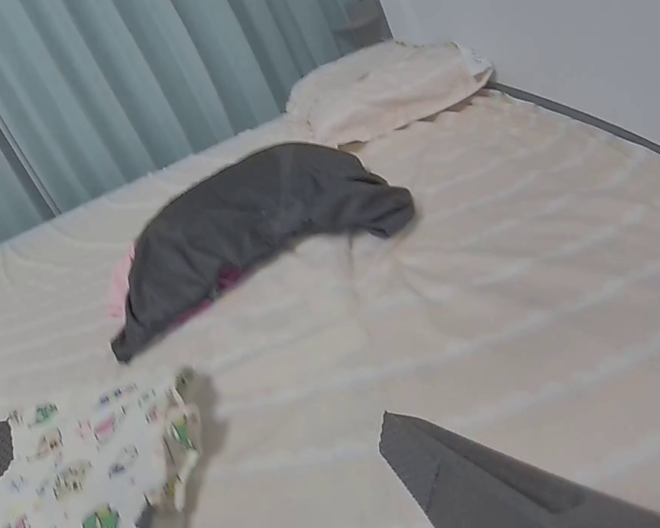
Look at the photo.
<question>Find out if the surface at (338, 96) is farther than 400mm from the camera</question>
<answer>Yep.</answer>
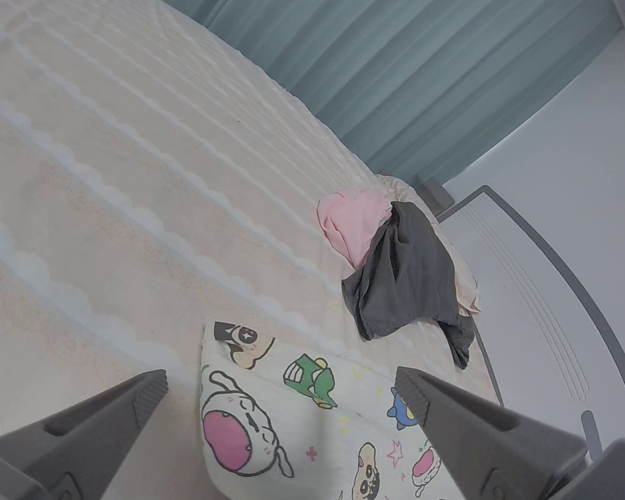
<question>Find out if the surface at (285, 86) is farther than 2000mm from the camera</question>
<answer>Nope.</answer>
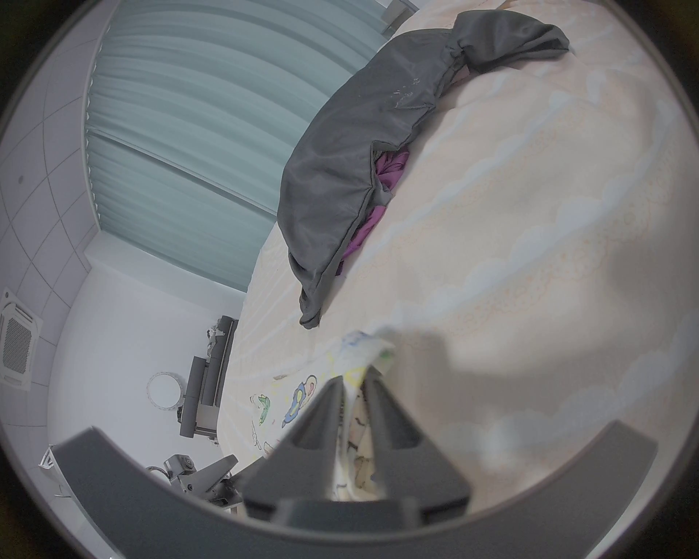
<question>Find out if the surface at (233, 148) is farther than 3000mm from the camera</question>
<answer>Nope.</answer>
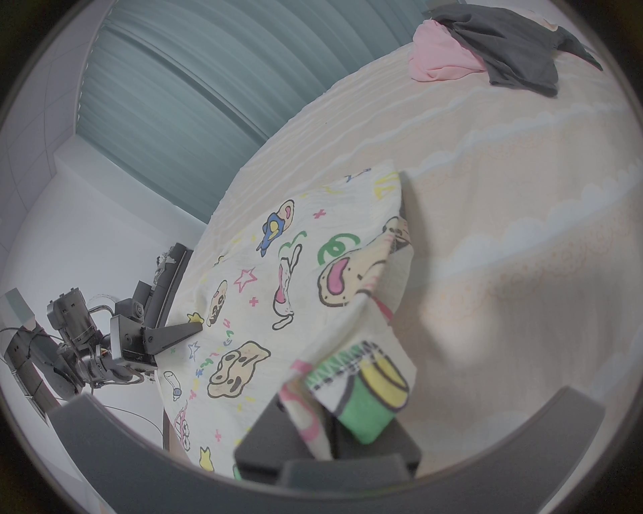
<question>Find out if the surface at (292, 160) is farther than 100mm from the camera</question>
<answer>Yep.</answer>
